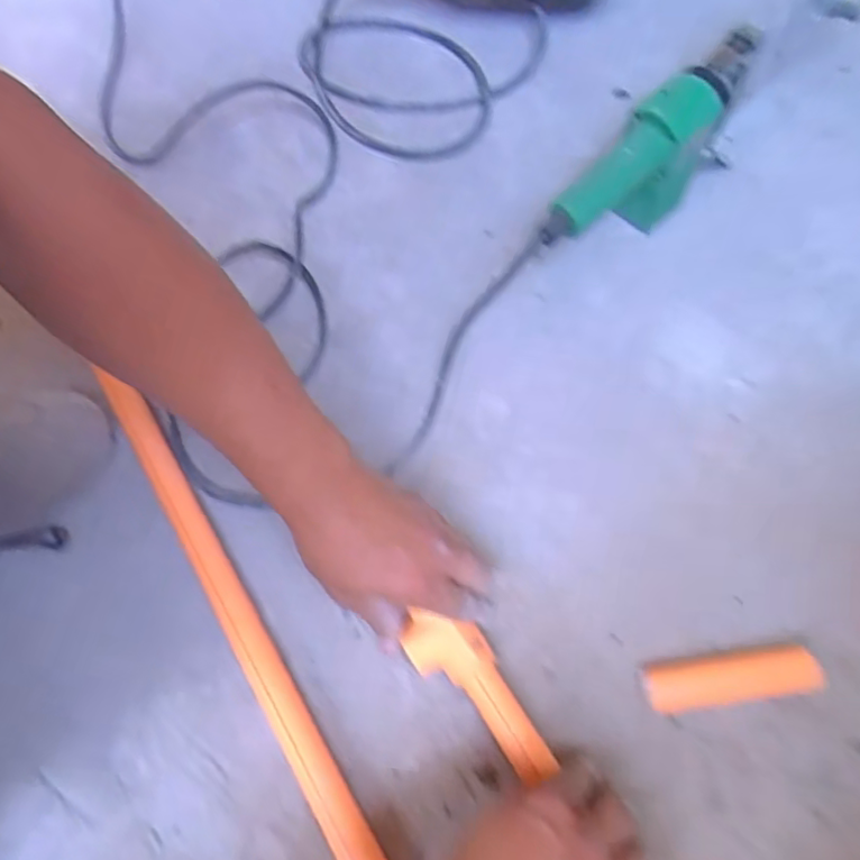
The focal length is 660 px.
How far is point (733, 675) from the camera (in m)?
0.425
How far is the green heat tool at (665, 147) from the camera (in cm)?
54.9
